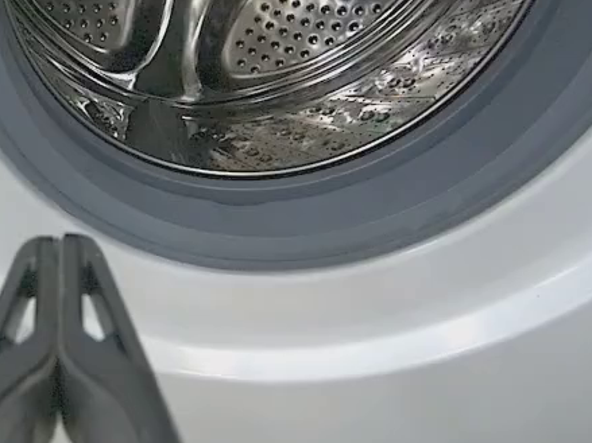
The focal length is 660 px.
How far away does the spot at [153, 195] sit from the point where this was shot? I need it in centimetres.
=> I'd estimate 41.5 centimetres.
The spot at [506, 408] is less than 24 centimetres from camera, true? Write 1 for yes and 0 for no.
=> 0
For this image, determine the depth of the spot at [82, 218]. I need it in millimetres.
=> 375 millimetres.
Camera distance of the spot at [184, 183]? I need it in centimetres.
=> Estimated at 45.4 centimetres.
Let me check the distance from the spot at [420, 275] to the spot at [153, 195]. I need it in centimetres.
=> It comes to 16.7 centimetres.
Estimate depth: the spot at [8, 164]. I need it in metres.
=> It's roughly 0.346 metres from the lens.
